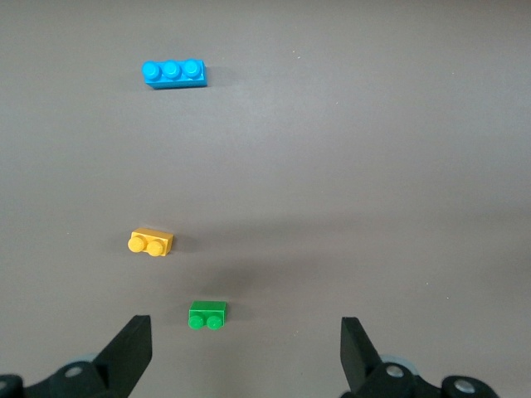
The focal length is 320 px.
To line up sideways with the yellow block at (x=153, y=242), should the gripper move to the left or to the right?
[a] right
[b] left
[b]

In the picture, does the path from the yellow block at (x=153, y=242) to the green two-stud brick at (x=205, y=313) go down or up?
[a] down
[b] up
[a]

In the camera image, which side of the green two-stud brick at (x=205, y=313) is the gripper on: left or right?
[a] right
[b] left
[a]

